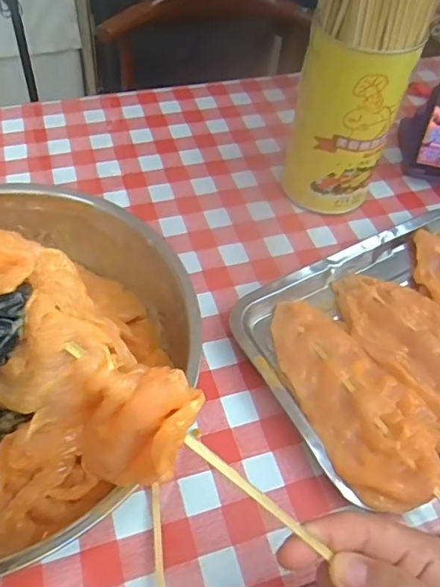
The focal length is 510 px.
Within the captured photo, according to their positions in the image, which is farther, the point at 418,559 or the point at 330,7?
the point at 330,7

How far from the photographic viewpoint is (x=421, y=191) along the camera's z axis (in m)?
0.569

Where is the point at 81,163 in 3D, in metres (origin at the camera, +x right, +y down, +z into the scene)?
(-0.157, -0.148, 0.569)

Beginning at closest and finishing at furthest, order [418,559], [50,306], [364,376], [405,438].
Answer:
[50,306] → [418,559] → [405,438] → [364,376]

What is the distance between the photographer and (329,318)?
45.1cm

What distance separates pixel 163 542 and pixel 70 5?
1.178m

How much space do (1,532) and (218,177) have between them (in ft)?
1.349

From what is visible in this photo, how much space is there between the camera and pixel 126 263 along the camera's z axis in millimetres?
421

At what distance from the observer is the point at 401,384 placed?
1.299 ft

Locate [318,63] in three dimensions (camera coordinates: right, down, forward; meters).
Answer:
(0.089, -0.206, 0.448)

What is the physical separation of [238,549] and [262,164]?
1.345 ft

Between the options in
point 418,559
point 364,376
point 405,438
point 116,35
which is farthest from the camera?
point 116,35

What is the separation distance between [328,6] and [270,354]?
0.968 ft

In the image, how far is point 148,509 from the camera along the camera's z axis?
1.170 feet

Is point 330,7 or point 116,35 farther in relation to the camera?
point 116,35

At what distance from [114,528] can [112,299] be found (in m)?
0.169

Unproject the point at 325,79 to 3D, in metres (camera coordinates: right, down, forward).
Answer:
(0.094, -0.192, 0.448)

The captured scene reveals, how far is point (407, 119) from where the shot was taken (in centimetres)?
64.3

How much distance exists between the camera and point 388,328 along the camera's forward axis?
435 millimetres

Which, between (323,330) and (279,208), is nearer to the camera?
(323,330)

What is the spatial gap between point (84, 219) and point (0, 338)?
0.232 m

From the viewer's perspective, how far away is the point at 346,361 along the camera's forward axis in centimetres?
41.4

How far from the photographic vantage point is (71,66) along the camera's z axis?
1221mm
